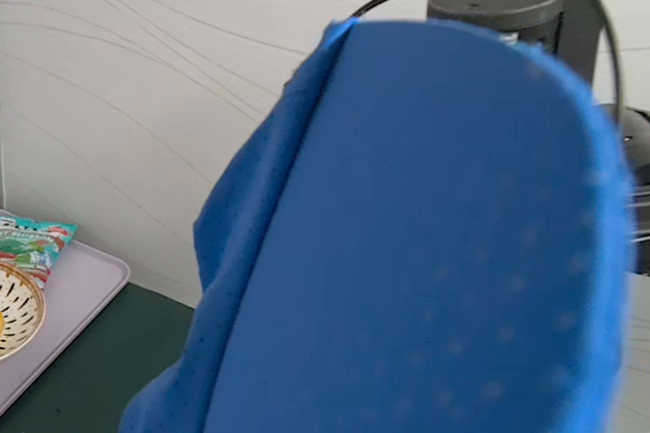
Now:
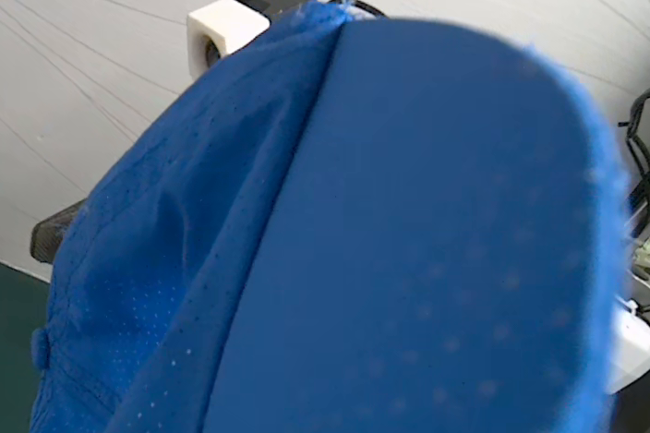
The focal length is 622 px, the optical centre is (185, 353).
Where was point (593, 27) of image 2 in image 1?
out of view
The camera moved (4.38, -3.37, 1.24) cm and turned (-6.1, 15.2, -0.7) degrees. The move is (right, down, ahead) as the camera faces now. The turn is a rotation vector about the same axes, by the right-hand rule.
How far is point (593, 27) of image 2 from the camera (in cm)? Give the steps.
Match in image 1: out of view, so can't triangulate
Estimated depth ≈ 57.1 cm
